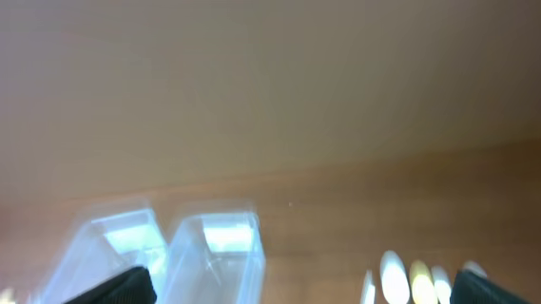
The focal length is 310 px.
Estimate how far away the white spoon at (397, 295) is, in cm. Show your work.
True size ≈ 3.6 cm
Opposite edges: (385, 299), (409, 293)
Size in pixels = √((409 − 385)² + (299 − 293)²) = 25 px
Depth = focal length × true size ÷ size in pixels = 310 × 3.6 ÷ 25 = 44.6 cm
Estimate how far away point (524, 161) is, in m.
0.627
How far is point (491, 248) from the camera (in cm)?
49.0
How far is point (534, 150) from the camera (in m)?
0.647
